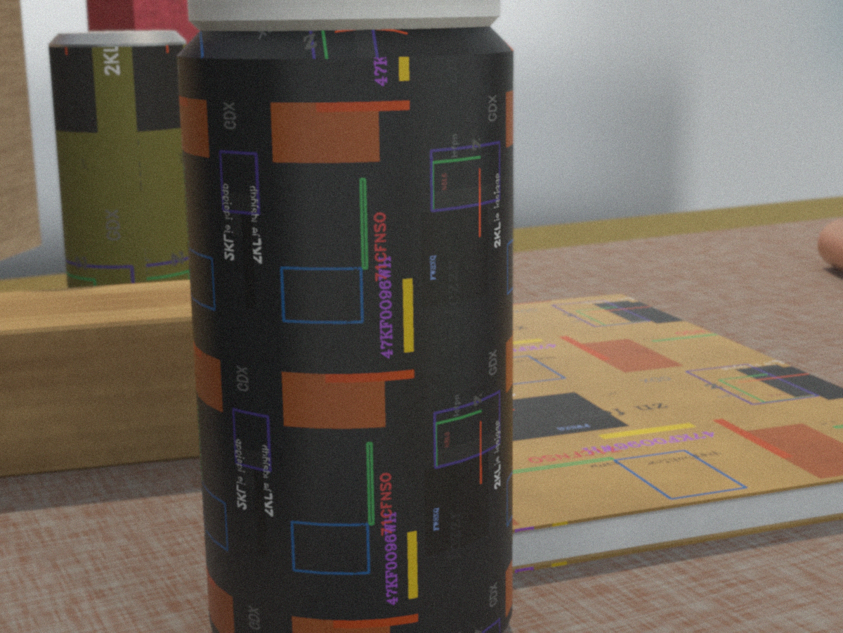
Give me the depth of the point at (86,282). 0.504 metres
Quick one: depth of the can near (119,156)? 0.489 metres
Please report the distance between the lens and the point at (315,620). 0.262 metres
Depth of the point at (641,235) minus depth of the point at (470,621)? 5.094 metres
